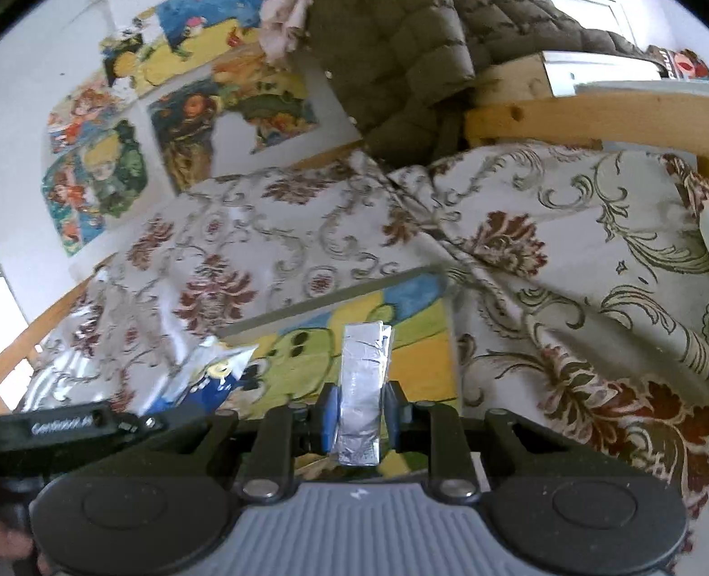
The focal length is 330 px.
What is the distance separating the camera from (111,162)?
2.876 ft

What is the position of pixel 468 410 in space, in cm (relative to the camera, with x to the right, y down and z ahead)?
(8.1, 8.7, 21.8)

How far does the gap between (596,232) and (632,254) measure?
4.9cm

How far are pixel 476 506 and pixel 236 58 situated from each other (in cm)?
118.9

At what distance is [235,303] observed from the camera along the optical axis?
0.526 meters

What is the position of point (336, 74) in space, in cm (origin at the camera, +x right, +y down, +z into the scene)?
(-4.4, -51.3, 68.6)

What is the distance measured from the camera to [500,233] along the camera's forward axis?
32.8 cm

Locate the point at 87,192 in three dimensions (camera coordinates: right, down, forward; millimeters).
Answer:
(-960, -362, 888)

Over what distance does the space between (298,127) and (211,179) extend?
1.188 feet

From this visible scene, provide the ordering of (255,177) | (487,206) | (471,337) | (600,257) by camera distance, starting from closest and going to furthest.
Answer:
1. (600,257)
2. (471,337)
3. (487,206)
4. (255,177)

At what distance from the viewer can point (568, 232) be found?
0.239 metres

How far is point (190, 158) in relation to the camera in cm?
94.3

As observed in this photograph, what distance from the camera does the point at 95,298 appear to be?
0.681 metres

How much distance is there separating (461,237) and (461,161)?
0.482ft

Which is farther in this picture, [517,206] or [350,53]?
[350,53]

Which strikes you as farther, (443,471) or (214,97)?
(214,97)

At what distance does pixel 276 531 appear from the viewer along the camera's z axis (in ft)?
0.136

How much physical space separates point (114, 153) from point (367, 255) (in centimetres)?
100.7

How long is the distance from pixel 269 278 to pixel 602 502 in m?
0.543

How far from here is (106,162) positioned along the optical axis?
87.2cm

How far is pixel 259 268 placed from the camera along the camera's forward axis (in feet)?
1.835

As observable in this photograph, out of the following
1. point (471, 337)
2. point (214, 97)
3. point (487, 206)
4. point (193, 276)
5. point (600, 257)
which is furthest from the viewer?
point (214, 97)
